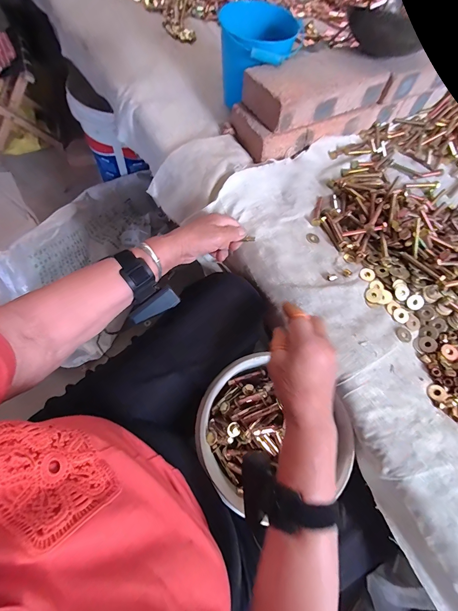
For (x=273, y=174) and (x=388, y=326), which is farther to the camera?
(x=273, y=174)

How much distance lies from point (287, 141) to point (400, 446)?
1.599 feet

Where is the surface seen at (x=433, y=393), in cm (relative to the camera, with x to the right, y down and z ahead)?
(27.0, 11.6, 39.0)

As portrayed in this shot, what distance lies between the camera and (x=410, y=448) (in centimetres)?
35.7

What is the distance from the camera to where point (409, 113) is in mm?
619

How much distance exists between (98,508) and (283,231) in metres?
0.410

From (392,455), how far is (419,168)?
51.6cm

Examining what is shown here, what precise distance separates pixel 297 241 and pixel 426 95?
1.489ft

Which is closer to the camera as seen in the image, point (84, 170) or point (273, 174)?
point (273, 174)

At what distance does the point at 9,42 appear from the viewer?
3.107 feet

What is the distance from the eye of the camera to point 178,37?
0.674 metres

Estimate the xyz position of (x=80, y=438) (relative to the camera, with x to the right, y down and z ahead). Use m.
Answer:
(-0.129, 0.115, 0.257)

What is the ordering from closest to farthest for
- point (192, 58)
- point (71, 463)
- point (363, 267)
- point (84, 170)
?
point (71, 463) → point (363, 267) → point (192, 58) → point (84, 170)

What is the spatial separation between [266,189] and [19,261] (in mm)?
654

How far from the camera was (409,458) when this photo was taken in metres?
0.357

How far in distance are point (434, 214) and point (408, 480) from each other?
1.314 feet

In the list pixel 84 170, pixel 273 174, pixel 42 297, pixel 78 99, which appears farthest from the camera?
pixel 84 170

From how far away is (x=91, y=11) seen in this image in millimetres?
676

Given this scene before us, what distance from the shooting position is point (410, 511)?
35.3 cm

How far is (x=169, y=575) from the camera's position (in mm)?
223

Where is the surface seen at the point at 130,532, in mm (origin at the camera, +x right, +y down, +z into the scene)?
(-76, 175, 229)

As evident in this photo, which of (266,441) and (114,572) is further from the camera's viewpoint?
(266,441)

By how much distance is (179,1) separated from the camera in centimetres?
71.4
